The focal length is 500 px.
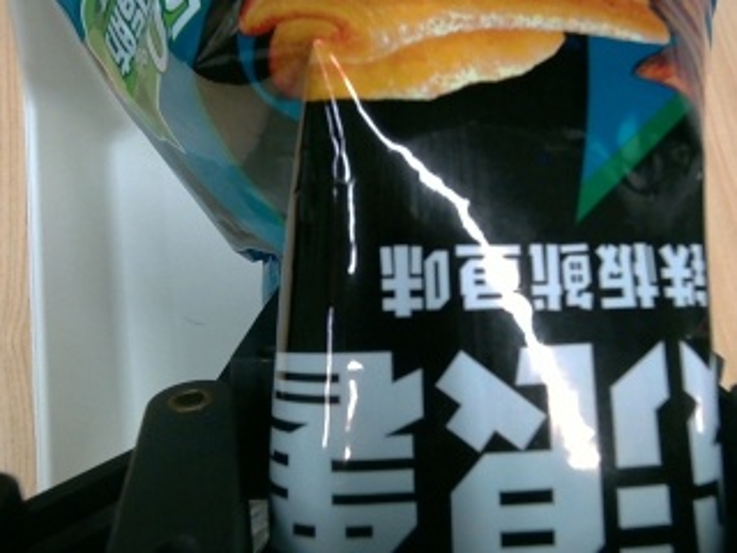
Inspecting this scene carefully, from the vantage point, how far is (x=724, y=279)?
0.26 m

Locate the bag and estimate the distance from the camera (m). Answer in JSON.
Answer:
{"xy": [496, 286], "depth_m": 0.061}

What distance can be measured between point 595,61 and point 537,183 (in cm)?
1.8

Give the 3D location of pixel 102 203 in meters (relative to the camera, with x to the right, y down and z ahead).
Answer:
(-0.102, -0.028, 0.200)

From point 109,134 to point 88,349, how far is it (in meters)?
0.09

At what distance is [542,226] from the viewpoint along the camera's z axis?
61 mm

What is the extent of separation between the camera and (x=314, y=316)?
6.3 cm

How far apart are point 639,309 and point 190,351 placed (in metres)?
0.17

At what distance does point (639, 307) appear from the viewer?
60mm

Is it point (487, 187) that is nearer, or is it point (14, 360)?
point (487, 187)

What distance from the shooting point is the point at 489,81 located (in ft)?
0.21

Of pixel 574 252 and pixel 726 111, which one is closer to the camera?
pixel 574 252

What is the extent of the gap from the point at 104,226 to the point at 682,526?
203 millimetres

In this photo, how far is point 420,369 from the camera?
0.199 ft

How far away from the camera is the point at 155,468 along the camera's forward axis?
64 millimetres

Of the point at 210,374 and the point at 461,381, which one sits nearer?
the point at 461,381

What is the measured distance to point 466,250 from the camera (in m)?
0.06

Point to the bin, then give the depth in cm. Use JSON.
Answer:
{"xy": [127, 286], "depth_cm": 19.8}

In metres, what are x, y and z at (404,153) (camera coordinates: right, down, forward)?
(0.005, -0.015, 0.062)
